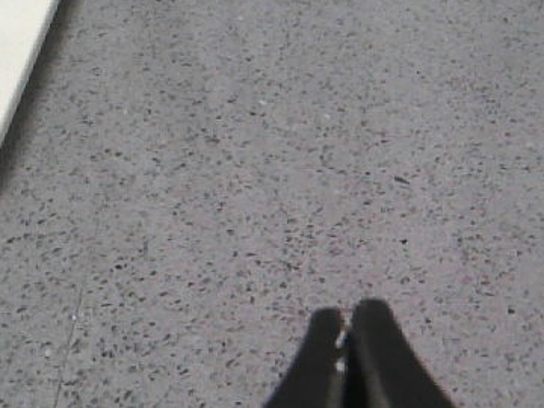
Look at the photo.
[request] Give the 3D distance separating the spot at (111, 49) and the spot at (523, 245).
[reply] 22.3 cm
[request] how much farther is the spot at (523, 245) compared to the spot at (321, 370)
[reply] 18.5 cm
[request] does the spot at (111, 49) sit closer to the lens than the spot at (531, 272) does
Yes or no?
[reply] No
